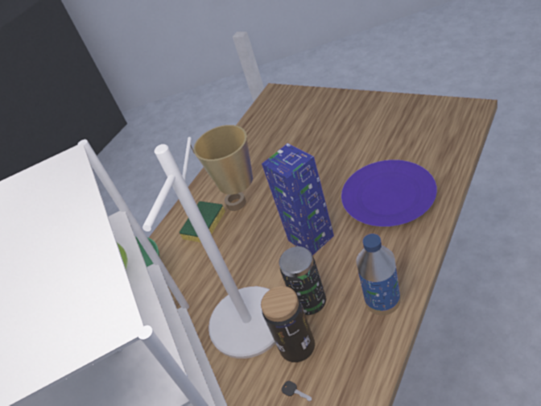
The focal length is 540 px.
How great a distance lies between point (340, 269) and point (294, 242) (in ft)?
0.400

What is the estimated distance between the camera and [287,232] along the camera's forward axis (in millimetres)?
1140

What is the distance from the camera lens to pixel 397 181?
120.6 cm

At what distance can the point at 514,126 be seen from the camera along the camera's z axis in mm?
2248

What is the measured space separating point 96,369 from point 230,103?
234.5cm

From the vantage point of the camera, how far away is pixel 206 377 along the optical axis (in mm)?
978

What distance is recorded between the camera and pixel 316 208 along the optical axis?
3.487 ft

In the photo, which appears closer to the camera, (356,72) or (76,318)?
(76,318)

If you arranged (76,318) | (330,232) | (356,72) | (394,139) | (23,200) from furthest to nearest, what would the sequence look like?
(356,72) > (394,139) > (330,232) > (23,200) > (76,318)

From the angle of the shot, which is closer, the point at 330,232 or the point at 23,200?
the point at 23,200

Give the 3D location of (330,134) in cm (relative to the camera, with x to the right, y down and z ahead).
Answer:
(15.4, -17.5, 138.8)

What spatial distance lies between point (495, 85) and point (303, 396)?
6.657 ft

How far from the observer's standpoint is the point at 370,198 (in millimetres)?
1190

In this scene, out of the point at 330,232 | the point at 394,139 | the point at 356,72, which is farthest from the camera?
the point at 356,72

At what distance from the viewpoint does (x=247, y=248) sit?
118.2 cm

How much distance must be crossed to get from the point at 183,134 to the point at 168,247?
1659 millimetres

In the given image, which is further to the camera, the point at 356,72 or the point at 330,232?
the point at 356,72

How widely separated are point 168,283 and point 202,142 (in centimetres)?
30.3

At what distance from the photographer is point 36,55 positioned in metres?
2.472

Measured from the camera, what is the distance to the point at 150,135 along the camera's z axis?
9.485 ft

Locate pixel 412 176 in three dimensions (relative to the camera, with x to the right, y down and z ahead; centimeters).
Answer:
(31.6, -6.0, 119.8)

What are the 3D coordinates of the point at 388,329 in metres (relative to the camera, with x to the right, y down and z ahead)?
(0.210, 0.226, 0.960)

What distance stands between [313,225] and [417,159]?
1.105 feet
